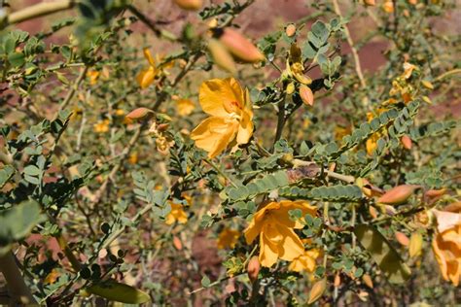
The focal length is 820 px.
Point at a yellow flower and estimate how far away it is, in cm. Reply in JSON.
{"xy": [223, 116], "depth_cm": 41.0}
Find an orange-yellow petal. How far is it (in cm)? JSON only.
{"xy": [214, 135], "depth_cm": 41.1}
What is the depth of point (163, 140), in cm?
43.3
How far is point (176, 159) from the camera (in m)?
0.44
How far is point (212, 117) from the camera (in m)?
0.41
